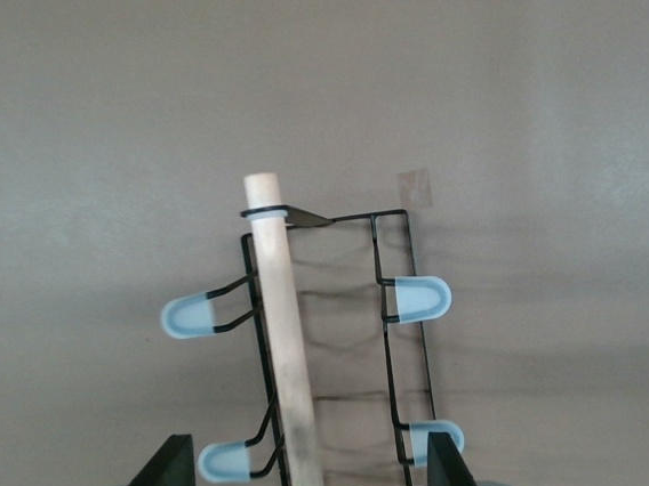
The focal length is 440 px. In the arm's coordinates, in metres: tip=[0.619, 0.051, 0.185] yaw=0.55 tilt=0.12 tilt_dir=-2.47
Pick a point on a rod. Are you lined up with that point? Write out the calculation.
Rod: at (287, 364)
Going straight down, the gripper lands at: (319, 424)
Gap right in the picture ≈ -0.012 m
Gap up in the picture ≈ 0.027 m
Picture right, in the arm's axes = (cos(yaw), sin(yaw)) = (cos(0.55), sin(0.55)) = (0.853, 0.523)
Picture up, in the arm's axes = (-sin(yaw), cos(yaw)) = (-0.523, 0.853)
Move = gap right × picture right + gap up × picture up = -0.012 × (0.853, 0.523) + 0.027 × (-0.523, 0.853) = (-0.024, 0.017) m
Goal = tip + move = (0.619, 0.051) + (-0.024, 0.017) = (0.595, 0.068) m
Length of the move = √((-0.024)² + 0.017²) = 0.029 m
Lined up (within 0.02 m)? 0.029 ≥ 0.02, so no
